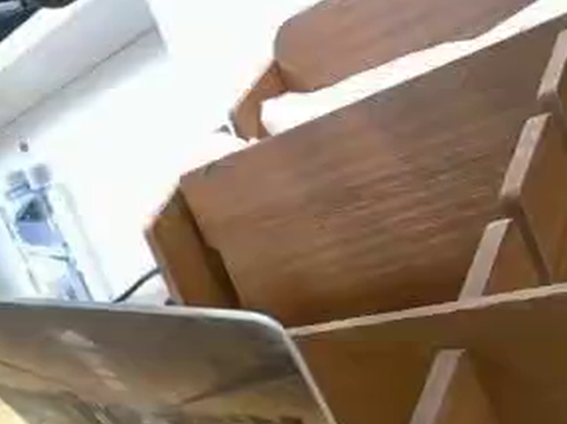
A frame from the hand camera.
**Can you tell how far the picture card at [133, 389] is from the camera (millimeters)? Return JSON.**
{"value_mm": 98}

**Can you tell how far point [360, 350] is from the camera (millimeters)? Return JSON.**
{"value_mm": 119}

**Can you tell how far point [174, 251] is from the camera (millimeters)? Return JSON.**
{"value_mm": 213}

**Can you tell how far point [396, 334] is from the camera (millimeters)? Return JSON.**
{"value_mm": 116}

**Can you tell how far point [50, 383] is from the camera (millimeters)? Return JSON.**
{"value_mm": 106}

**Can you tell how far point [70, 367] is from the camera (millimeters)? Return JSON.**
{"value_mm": 99}

